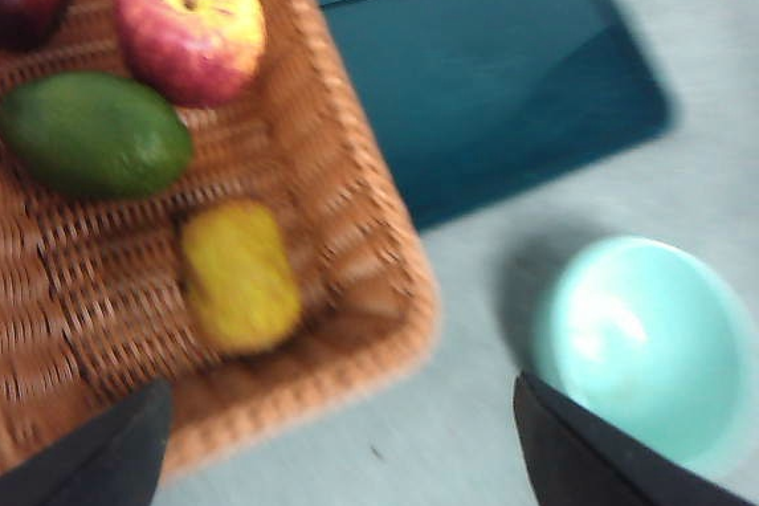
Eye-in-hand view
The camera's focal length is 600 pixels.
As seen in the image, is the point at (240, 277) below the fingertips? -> no
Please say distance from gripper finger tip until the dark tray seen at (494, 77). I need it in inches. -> around 13 inches
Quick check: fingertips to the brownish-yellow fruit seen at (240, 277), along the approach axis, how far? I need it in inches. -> around 6 inches
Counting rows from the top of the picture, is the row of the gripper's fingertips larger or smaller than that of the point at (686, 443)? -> smaller
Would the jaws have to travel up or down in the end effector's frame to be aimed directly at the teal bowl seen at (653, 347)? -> down
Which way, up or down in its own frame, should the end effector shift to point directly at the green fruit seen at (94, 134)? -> up
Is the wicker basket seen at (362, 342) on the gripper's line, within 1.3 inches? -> no
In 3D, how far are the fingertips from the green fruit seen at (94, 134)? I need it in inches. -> around 8 inches
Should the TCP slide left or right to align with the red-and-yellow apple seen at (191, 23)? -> left
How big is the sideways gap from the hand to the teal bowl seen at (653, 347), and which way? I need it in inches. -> 8 inches to the right
